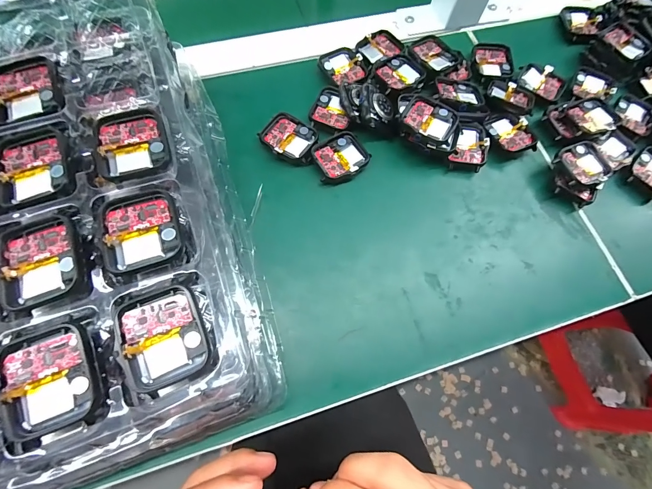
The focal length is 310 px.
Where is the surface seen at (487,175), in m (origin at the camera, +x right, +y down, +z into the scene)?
(0.141, -0.060, 0.275)

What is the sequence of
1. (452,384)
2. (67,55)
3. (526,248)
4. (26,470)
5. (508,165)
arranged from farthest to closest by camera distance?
(452,384) > (508,165) > (526,248) > (67,55) > (26,470)

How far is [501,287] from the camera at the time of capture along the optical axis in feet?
0.792

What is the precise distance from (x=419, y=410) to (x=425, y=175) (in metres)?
0.807

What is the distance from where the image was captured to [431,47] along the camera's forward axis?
11.80 inches

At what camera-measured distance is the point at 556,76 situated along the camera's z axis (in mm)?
306

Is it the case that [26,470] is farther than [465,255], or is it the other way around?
[465,255]

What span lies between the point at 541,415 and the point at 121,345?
3.700 ft

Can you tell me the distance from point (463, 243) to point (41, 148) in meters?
0.287

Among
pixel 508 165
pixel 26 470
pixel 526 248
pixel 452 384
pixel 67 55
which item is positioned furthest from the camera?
pixel 452 384

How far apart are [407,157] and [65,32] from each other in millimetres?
266

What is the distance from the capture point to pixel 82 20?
0.713 ft

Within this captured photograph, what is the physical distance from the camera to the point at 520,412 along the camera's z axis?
89.5 cm

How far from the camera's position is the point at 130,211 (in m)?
0.169

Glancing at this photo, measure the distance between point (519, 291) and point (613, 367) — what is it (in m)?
1.098

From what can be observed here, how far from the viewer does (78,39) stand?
21.5cm

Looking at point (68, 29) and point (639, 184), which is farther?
point (639, 184)

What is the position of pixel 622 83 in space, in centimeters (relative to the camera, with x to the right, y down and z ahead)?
(29.7, -16.1, 31.4)

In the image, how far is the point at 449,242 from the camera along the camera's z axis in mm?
252

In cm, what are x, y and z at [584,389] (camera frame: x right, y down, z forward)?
(66.1, 37.0, 80.4)

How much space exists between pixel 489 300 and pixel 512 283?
0.081ft

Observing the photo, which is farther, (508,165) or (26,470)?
(508,165)

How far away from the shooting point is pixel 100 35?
21.8cm
